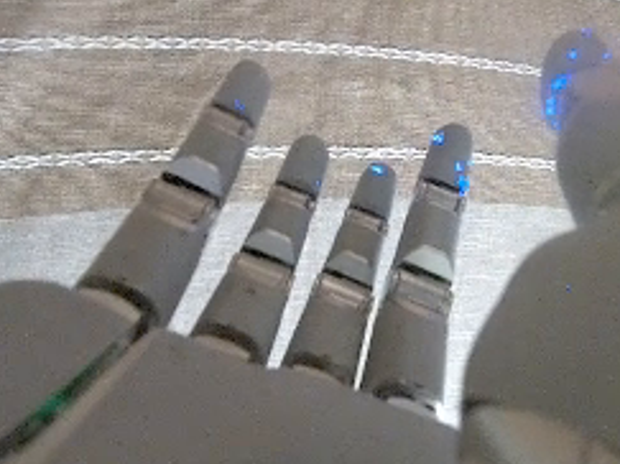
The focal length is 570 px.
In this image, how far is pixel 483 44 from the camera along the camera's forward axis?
66.8 centimetres

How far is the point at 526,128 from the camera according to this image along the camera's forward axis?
2.301 feet

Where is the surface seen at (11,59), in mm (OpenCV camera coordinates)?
(-283, -153, 578)

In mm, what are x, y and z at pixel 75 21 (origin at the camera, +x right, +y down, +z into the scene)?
(-226, -190, 582)

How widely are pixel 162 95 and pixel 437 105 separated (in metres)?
0.312

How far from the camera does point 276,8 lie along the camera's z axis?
617 mm

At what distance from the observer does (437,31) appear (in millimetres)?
654

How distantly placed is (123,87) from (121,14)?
0.067 meters

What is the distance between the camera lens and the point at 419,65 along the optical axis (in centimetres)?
65.7

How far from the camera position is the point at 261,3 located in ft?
2.009

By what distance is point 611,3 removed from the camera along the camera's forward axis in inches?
27.32

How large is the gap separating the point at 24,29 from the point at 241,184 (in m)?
0.246

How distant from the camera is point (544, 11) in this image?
677 millimetres

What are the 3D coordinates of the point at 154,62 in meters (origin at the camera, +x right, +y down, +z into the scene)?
(-0.157, -0.161, 0.605)

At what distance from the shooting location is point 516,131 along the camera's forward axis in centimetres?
69.9
